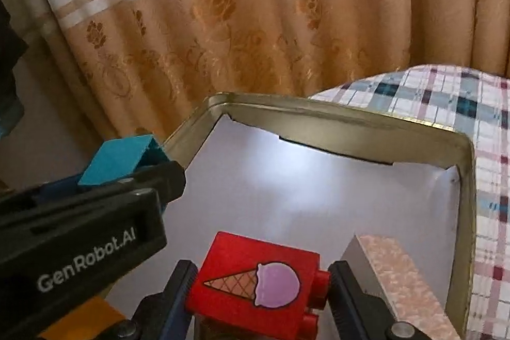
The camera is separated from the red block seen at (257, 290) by 0.097 m.
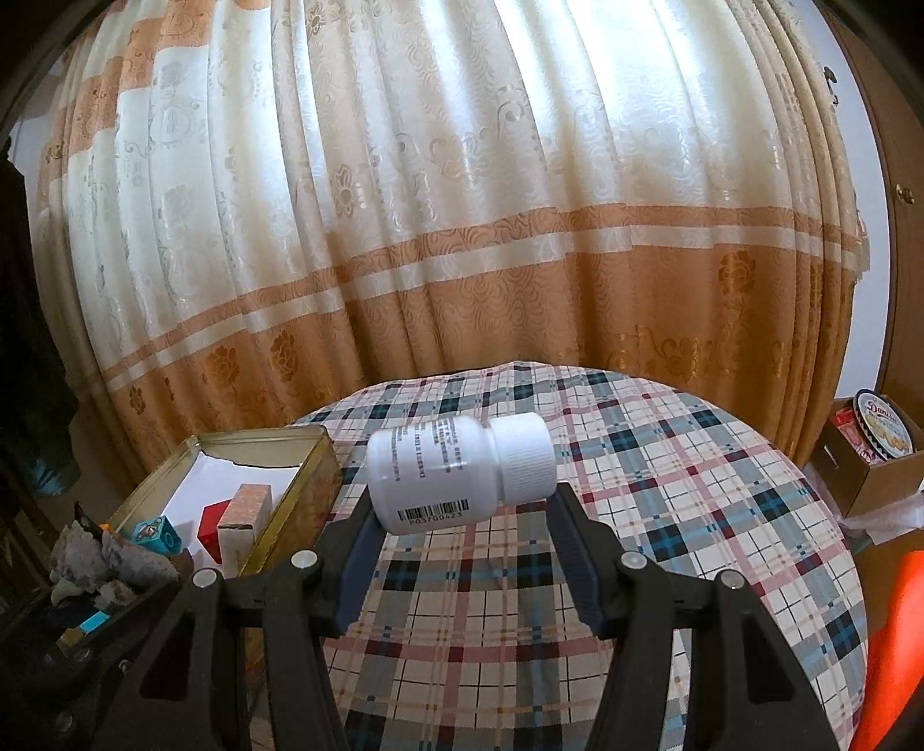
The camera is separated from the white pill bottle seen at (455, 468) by 0.098 m.
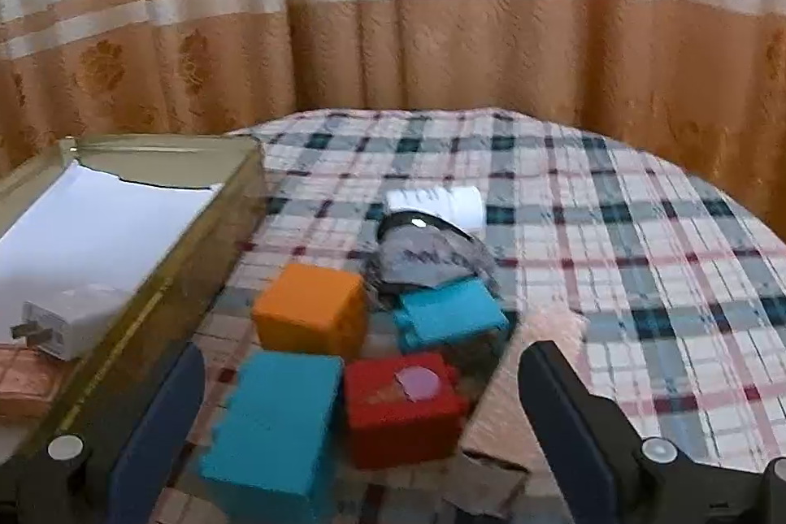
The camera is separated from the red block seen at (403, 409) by 0.167 m.
